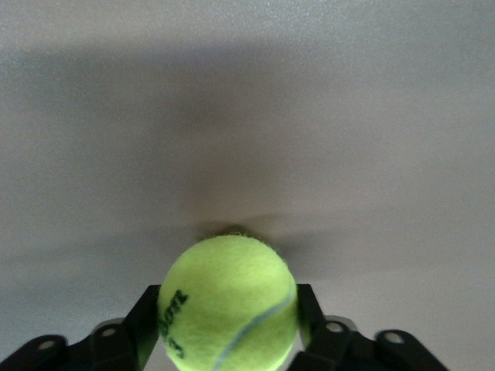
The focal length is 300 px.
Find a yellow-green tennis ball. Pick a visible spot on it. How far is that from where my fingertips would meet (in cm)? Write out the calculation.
Where the fingertips would meet: pixel (229, 295), depth ≈ 16.4 cm
Yellow-green tennis ball: pixel (227, 297), depth ≈ 11.8 cm
Ahead = object depth − fingertip depth = 11.8 − 16.4 = -4.6 cm
Right of the fingertips ≈ 0.2 cm
Down from the fingertips ≈ -1.6 cm
Straight-line distance = √(ahead² + right² + down²) = √((-4.6)² + 0.2² + (-1.6)²) = 4.9 cm
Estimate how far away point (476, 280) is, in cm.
18.8
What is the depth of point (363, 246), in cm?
17.2
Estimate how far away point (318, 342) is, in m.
0.100
